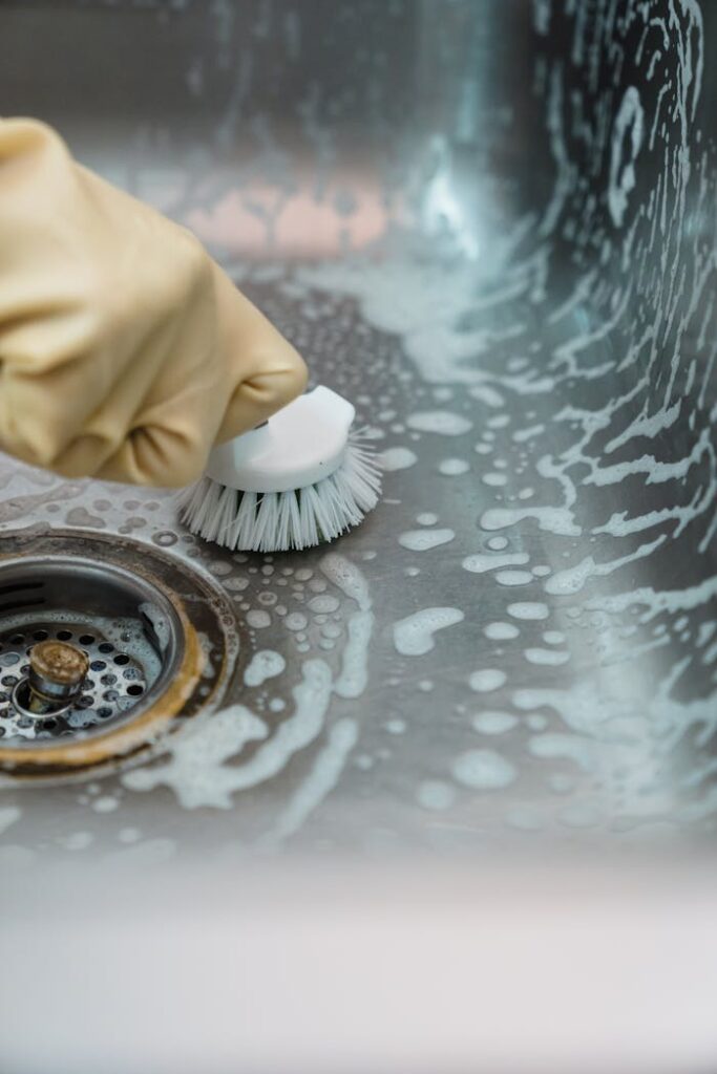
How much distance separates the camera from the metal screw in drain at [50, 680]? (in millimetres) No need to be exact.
574 millimeters
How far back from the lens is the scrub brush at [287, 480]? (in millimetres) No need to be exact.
612 millimeters
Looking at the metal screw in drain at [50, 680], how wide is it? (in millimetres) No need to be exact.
21 millimeters
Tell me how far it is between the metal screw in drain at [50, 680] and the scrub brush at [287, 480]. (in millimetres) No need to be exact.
103 millimeters
